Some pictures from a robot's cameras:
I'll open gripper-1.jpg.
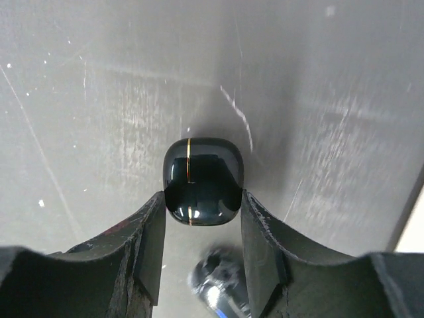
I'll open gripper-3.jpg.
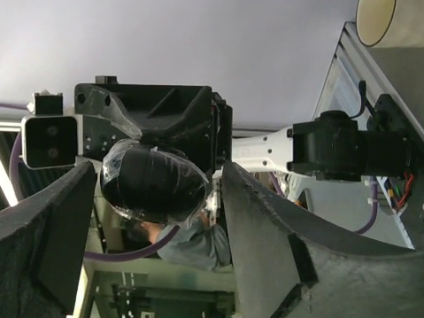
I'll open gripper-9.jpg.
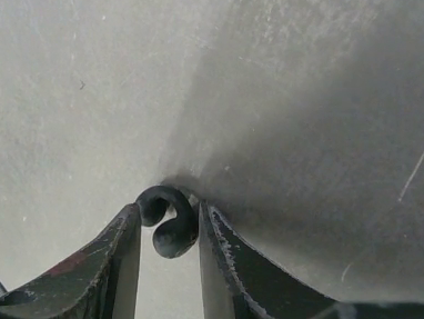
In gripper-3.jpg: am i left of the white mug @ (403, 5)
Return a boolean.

True

